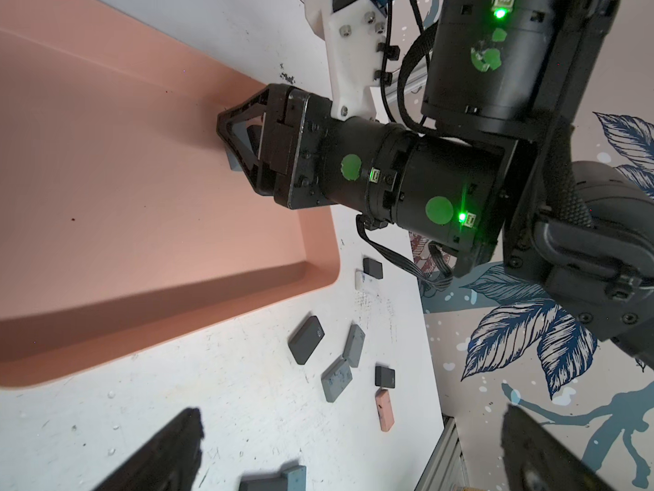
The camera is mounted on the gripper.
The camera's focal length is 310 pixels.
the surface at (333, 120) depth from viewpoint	202 millimeters
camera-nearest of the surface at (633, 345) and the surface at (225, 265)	the surface at (633, 345)
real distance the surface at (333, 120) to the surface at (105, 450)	227 millimeters
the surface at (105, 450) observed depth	183 millimeters
